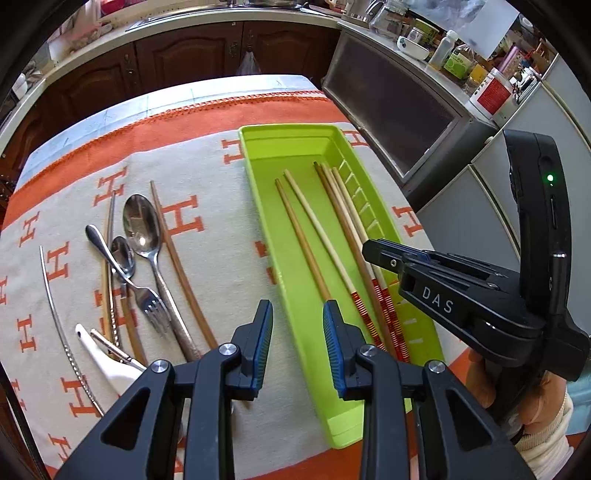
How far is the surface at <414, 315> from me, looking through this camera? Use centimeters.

Estimated at 18 cm.

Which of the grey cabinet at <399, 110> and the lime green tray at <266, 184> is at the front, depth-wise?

The lime green tray is nearer.

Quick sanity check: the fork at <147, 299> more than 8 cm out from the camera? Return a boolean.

True

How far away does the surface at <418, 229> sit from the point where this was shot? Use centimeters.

Roughly 26 cm from the viewpoint.

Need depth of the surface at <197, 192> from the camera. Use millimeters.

218 mm.

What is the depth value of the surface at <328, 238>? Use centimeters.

Approximately 22 cm.

